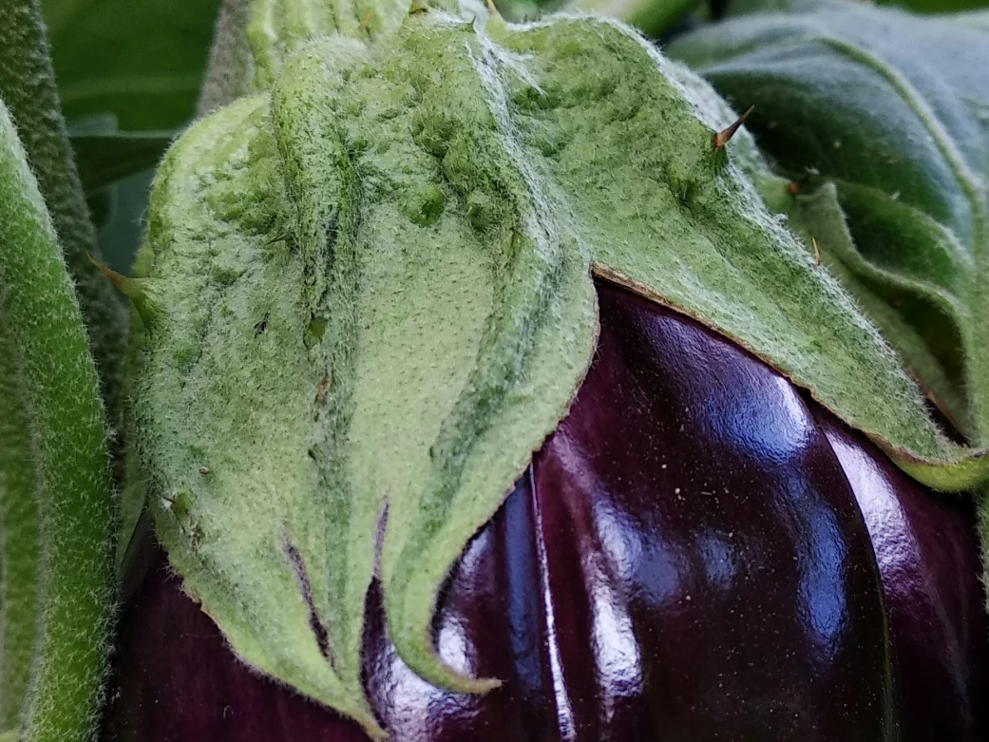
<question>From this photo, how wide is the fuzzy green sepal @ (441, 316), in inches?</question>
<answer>3.0 inches</answer>
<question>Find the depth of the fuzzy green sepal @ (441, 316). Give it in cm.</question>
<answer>28.8 centimeters</answer>
